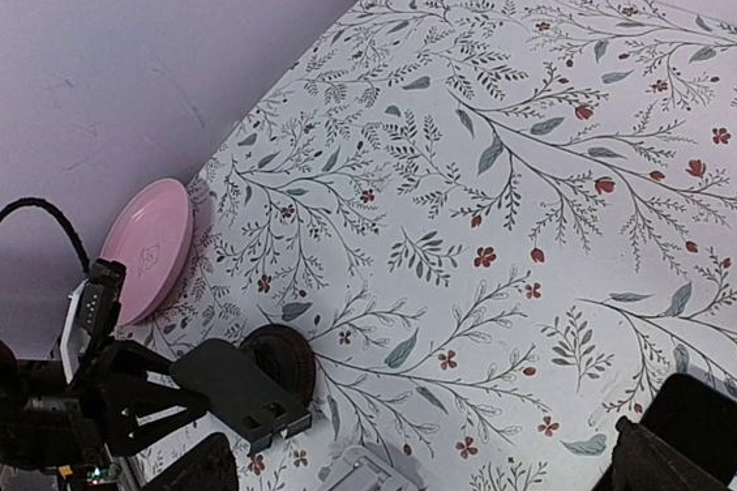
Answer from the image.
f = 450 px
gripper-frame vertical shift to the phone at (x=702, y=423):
102 mm down
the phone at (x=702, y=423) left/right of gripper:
right
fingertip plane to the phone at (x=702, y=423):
76 mm
